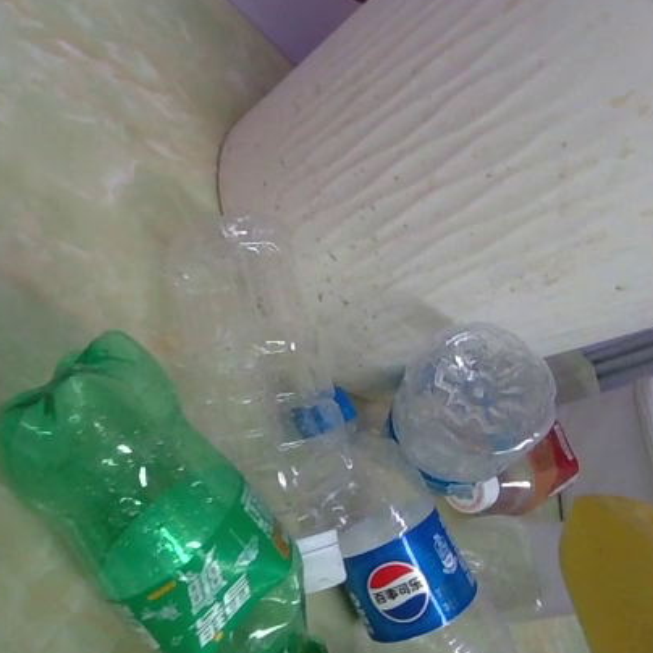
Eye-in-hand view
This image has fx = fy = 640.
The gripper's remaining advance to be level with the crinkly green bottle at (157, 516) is 0.065 metres.
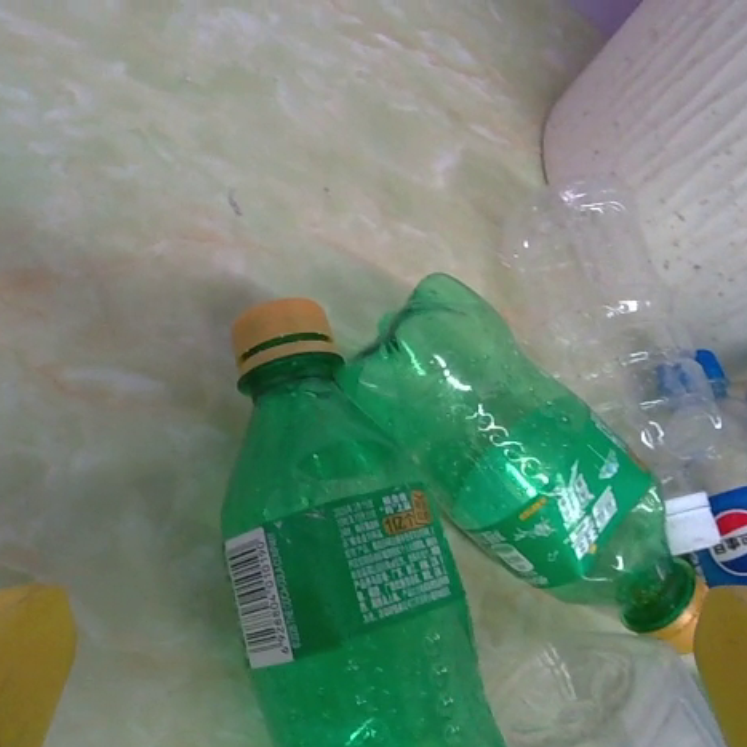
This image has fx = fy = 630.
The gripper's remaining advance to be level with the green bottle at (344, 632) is 0.026 metres.
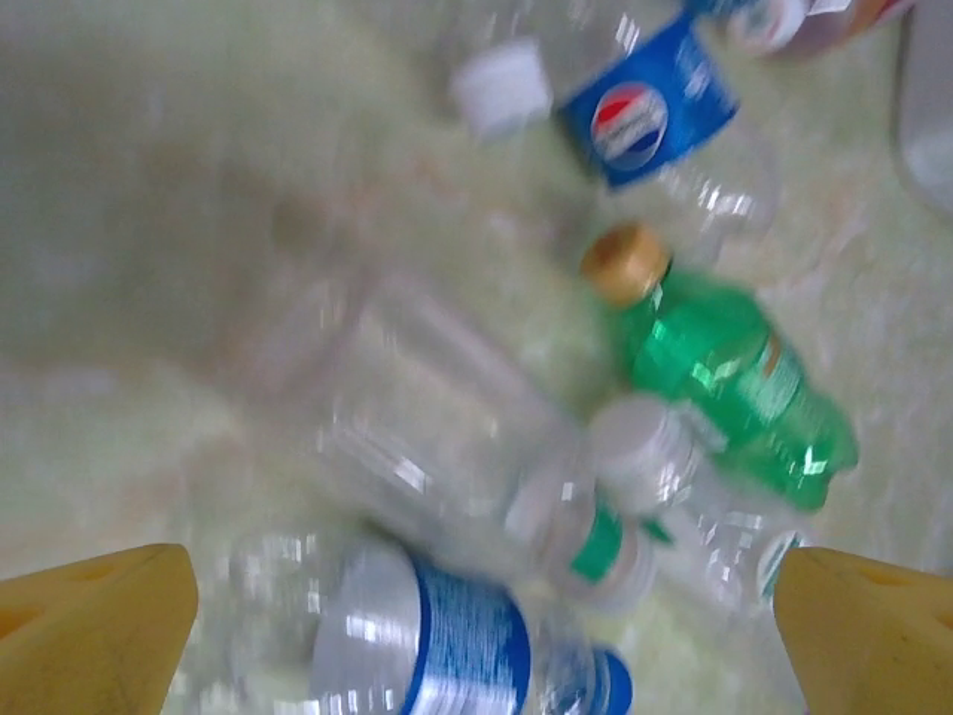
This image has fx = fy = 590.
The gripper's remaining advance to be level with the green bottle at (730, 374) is 0.124 metres.
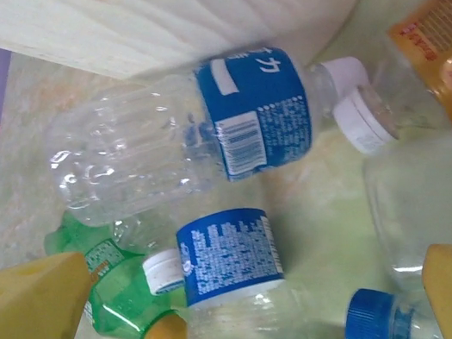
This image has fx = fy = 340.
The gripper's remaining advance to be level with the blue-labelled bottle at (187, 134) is 0.070 metres.
